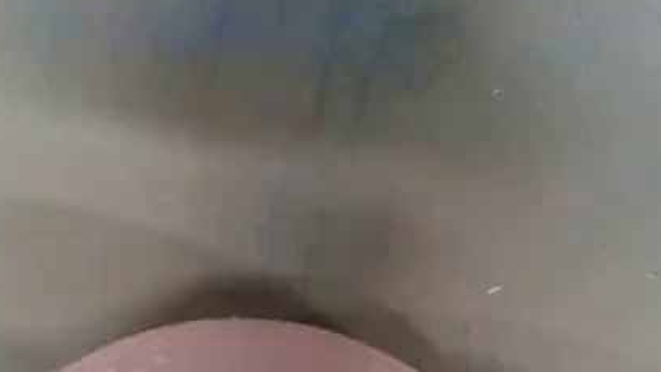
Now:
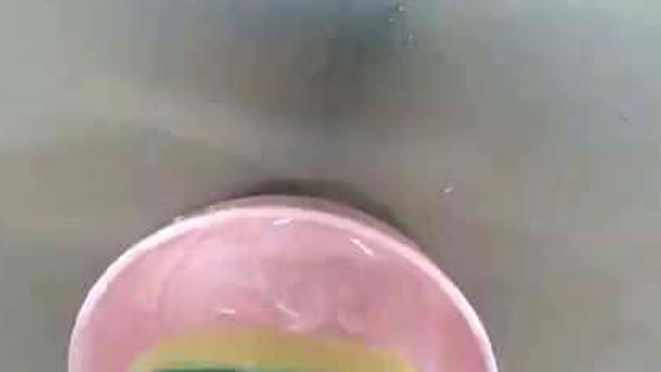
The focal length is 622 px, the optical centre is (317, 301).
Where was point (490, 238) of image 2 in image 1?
[550, 353]
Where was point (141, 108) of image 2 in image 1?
[55, 169]
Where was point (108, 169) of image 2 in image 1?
[13, 249]
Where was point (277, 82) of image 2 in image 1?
[250, 137]
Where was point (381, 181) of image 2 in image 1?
[399, 276]
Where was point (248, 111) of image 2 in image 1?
[209, 176]
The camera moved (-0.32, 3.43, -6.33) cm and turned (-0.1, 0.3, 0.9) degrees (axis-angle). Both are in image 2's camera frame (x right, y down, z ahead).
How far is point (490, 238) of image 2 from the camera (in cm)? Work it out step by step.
Match in image 1: (550, 353)
Lens distortion: small
With the camera's turn undone = (550, 353) rotated by (0.1, -0.3, -0.9) degrees = (547, 348)
Disparity in y = 348 - 238 = 110 px
Pixels from centre = 348 - 301 = 47 px
Depth = (focal length * move down - pixels from centre * move ahead) / disparity = (622 * 3.43 - 47 * (-6.33)) / 110 = (2133.46 - (-297.51)) / 110 = 2430.97 / 110 = 22.1 cm
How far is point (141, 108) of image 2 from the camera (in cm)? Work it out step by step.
Match in image 1: (55, 169)
Lens distortion: small
With the camera's turn undone = (55, 169) rotated by (0.1, -0.3, -0.9) degrees = (49, 172)
Disparity in x = 49 - 141 = -92 px
Pixels from centre = 49 - 317 = -268 px
Depth = (focal length * move right - pixels from centre * move ahead) / disparity = (622 * (-0.32) - (-268) * (-6.33)) / (-92) = (-199.04 - 1696.44) / (-92) = -1895.48 / (-92) = 20.6 cm
